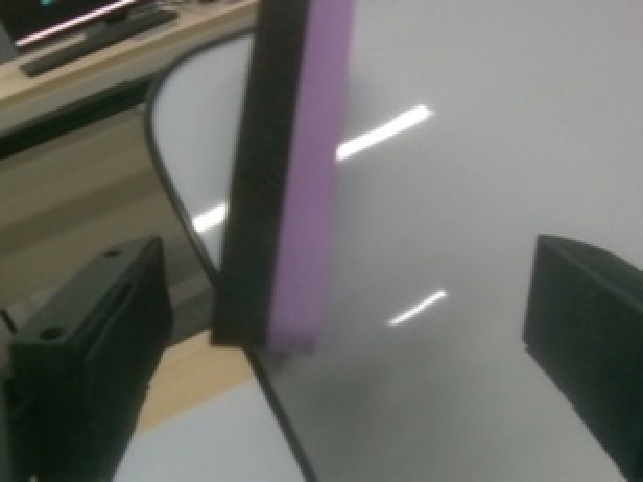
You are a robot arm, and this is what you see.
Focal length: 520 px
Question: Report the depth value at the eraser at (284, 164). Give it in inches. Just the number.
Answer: 5.6

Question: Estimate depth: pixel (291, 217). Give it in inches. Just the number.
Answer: 5.5

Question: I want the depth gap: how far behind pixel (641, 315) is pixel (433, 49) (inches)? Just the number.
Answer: 5.5

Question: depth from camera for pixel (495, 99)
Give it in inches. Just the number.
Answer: 8.3

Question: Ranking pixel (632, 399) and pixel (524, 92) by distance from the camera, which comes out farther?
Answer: pixel (524, 92)

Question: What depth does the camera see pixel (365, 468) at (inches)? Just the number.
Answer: 7.1

